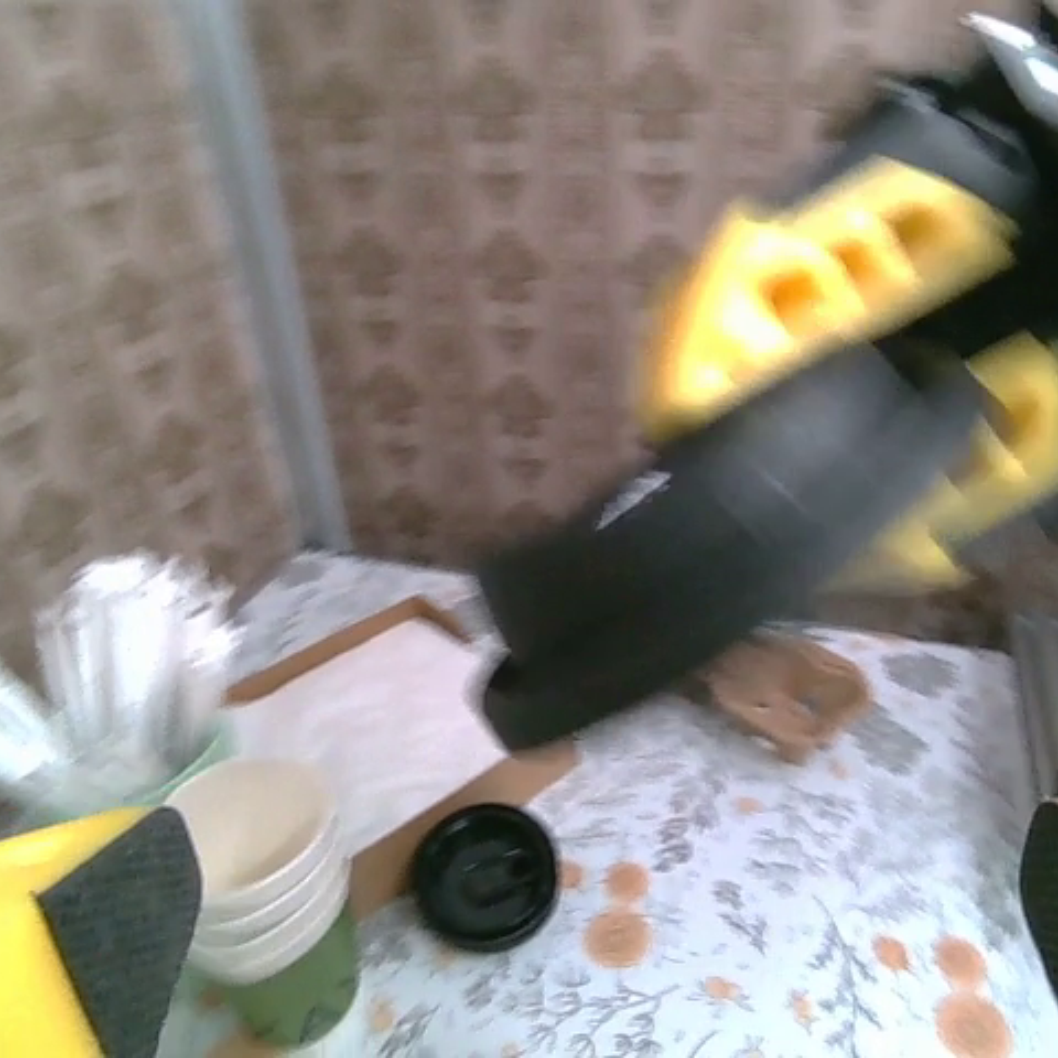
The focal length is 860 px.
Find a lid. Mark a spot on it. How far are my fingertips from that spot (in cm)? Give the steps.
Where the fingertips would meet: pixel (606, 844), depth ≈ 9.4 cm
Lid: pixel (486, 860), depth ≈ 54.6 cm
Forward = object depth - fingertip depth = 54.6 - 9.4 = 45.2 cm
Right of the fingertips ≈ -6.8 cm
Down from the fingertips ≈ 17.6 cm
Distance = √(forward² + right² + down²) = √(45.2² + (-6.8)² + 17.6²) = 49.0 cm
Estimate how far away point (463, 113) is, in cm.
71.3
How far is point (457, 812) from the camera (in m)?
0.551
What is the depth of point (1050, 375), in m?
0.141
